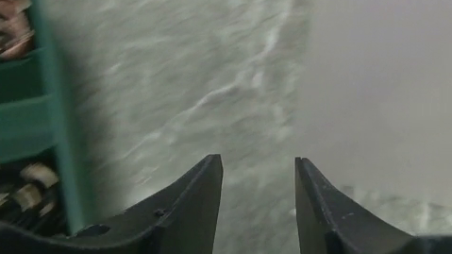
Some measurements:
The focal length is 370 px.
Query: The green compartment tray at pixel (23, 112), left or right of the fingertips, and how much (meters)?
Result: 0.148 meters left
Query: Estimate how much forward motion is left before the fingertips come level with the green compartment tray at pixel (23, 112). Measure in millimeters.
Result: 63 millimeters
